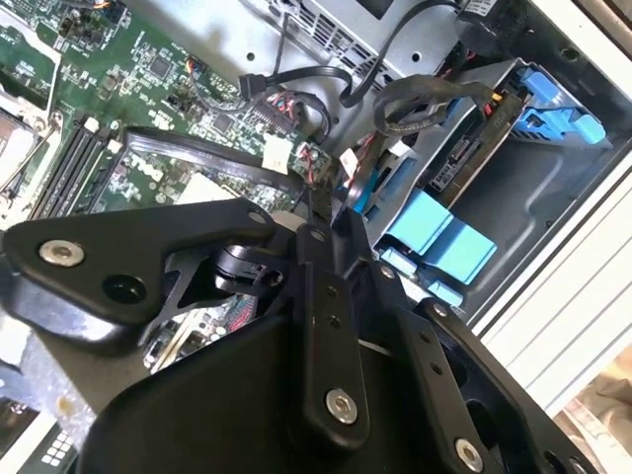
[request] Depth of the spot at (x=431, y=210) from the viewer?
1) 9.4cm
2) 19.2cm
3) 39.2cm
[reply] 2
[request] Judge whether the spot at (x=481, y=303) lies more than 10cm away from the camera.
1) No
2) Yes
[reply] 2
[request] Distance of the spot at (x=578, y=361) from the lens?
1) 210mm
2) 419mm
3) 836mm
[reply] 2
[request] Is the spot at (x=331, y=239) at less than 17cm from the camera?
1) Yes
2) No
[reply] 1
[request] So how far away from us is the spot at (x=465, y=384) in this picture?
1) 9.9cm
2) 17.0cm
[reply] 1
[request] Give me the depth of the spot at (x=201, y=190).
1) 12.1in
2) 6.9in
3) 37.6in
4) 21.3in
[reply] 1
